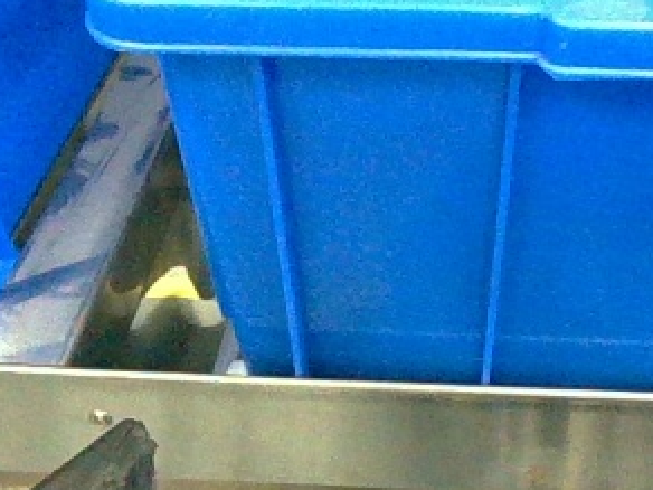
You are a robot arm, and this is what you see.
Need the farther of pixel (262, 124) and pixel (542, 361) from the camera.
A: pixel (262, 124)
B: pixel (542, 361)
Answer:
B
What distance is pixel (622, 162) from the camera at?
A: 13.4 centimeters
B: 41.8 centimeters
C: 23.6 centimeters
D: 73.9 centimeters
Answer:
C
What is the Euclidean distance between pixel (531, 298) and pixel (262, 124)?
A: 22.4 centimeters
B: 15.2 centimeters
C: 10.4 centimeters
D: 32.8 centimeters
Answer:
C
Which object lies further away from the lens, pixel (27, 110) or pixel (531, 298)?
A: pixel (27, 110)
B: pixel (531, 298)
Answer:
A
Tell me how far into the scene pixel (294, 128) sits, measured from the camera.
A: 43.7 centimeters
B: 141.6 centimeters
C: 78.7 centimeters
D: 24.3 centimeters
Answer:
D
What's the depth of pixel (519, 403) in this frame?
A: 7.2 centimeters
B: 14.0 centimeters
C: 27.3 centimeters
D: 52.9 centimeters
Answer:
C
